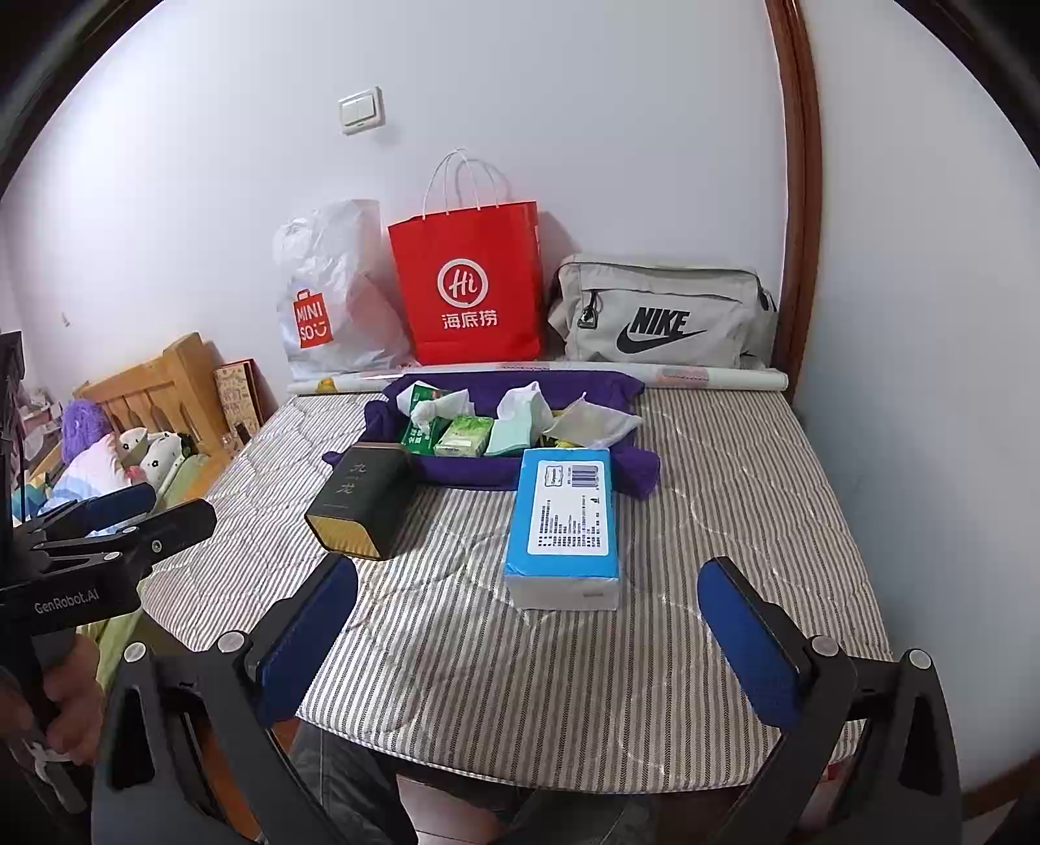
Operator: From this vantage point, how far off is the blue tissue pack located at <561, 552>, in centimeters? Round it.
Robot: That's 30 centimeters.
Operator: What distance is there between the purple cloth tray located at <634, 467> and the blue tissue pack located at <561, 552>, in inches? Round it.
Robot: Approximately 6 inches.
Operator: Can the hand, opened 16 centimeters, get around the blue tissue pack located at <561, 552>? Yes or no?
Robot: yes
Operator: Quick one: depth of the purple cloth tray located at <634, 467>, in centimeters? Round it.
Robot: Looks like 41 centimeters.
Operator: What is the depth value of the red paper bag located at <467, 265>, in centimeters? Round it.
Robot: Depth: 59 centimeters.
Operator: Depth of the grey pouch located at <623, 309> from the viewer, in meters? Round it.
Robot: It's roughly 0.58 meters from the lens.
